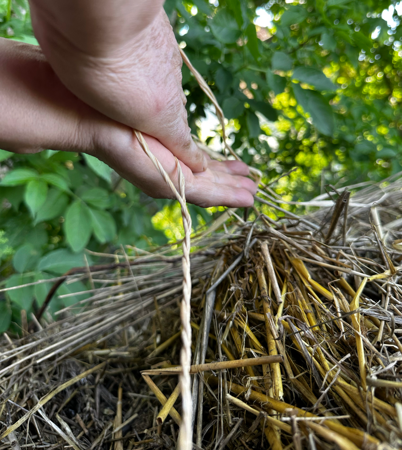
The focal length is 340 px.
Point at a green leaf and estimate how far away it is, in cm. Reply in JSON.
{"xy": [77, 225], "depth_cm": 59.8}
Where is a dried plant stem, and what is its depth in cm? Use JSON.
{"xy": [219, 365], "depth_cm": 30.7}
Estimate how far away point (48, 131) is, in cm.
32.1
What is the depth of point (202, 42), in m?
0.559
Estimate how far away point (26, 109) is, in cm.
31.1
